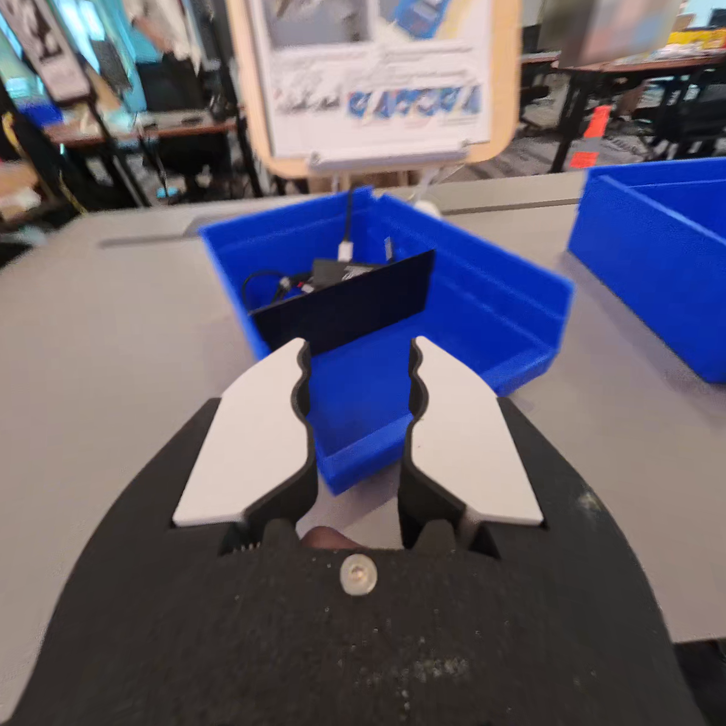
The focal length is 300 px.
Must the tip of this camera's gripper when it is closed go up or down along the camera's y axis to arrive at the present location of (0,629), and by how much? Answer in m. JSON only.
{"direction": "down", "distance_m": 0.165}

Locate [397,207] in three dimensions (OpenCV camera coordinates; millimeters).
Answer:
(39, -174, 342)

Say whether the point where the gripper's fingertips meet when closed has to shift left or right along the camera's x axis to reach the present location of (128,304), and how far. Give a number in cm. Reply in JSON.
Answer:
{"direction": "left", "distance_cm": 31.4}

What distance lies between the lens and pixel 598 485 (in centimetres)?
21.6

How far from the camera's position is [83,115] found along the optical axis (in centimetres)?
197.5

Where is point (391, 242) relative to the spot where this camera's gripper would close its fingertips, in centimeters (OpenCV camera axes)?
(3.6, -13.6, 22.5)

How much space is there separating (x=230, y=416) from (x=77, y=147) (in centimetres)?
306.8

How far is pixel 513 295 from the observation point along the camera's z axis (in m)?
0.251

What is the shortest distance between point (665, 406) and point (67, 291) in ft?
2.369

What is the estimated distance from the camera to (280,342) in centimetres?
28.4

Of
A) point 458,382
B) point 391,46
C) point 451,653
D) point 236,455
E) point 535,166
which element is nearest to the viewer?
point 451,653

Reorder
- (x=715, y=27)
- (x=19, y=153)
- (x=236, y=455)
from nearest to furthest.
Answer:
1. (x=236, y=455)
2. (x=19, y=153)
3. (x=715, y=27)

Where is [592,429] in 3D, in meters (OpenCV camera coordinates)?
(0.186, 0.054, 0.247)

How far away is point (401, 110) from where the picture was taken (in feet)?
1.261

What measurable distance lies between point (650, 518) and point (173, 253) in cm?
66.2

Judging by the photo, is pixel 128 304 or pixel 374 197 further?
pixel 128 304

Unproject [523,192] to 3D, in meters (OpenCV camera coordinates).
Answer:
(0.325, -0.347, 0.619)

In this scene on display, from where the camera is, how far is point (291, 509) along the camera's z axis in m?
0.071

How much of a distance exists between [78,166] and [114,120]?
1.450 ft

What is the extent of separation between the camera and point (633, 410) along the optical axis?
0.843 ft

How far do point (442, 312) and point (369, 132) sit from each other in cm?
25.7

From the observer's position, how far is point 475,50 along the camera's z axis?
37.4 cm

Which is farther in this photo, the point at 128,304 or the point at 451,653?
the point at 128,304

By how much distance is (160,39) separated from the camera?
7.551ft

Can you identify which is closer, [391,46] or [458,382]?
[458,382]

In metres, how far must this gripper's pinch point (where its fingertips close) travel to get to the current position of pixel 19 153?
1.484

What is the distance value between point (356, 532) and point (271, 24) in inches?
21.11
